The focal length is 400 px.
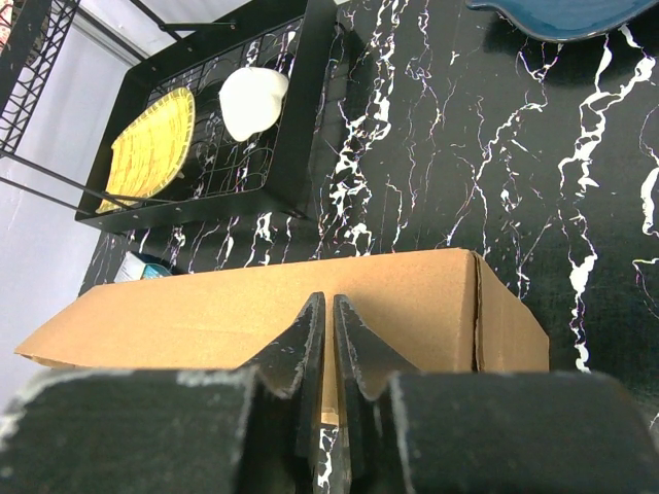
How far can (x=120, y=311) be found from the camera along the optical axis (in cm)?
23.6

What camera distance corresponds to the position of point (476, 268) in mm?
136

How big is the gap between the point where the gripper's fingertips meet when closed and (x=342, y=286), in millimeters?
9

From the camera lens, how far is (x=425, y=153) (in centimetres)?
37.8

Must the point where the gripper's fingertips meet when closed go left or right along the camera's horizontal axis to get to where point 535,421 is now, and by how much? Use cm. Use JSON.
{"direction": "right", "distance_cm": 1.8}

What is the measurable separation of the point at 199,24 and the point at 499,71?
420 mm

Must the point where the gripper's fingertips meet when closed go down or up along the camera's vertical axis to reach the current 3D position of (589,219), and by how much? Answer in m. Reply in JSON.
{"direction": "up", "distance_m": 0.042}

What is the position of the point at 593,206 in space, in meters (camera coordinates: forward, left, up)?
(0.285, -0.186, 0.032)

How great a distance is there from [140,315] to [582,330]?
0.909 feet

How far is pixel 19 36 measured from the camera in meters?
0.420

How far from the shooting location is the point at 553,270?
287 millimetres

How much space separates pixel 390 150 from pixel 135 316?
0.279 meters

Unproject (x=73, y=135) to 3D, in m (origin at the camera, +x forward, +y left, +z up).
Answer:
(0.685, 0.447, 0.200)

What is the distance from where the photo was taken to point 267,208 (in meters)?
0.419

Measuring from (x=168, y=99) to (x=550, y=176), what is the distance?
0.509 m

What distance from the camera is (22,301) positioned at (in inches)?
24.84

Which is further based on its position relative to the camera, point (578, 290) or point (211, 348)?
point (578, 290)

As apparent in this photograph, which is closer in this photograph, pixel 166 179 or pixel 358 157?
pixel 358 157

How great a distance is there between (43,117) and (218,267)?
1.441ft

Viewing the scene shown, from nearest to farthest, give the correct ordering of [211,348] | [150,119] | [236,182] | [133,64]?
[211,348] → [236,182] → [150,119] → [133,64]

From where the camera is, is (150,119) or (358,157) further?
(150,119)

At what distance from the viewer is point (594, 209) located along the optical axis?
0.934 ft

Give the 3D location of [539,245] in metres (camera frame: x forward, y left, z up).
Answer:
(0.298, -0.152, 0.005)

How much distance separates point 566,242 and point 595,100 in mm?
117

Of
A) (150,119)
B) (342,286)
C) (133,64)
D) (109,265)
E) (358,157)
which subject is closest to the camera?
(342,286)

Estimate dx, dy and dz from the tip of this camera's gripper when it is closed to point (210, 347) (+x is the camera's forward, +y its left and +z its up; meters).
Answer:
(0.030, 0.053, -0.023)

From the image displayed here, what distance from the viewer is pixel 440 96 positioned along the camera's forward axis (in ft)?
1.276
